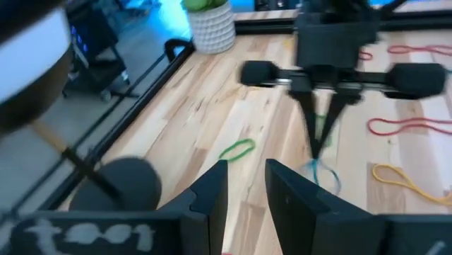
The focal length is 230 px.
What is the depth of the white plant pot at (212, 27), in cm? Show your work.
True size ≈ 12.4 cm
Opposite edges: (193, 35), (233, 24)
Apparent size = √((233 - 193)² + (35 - 24)²) = 41 px
Distance from the camera = focal length × true size / apparent size = 230 × 12.4 / 41 = 69.6 cm
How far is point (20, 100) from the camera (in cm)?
19.2
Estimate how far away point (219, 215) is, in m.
0.073
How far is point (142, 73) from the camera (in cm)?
245.6
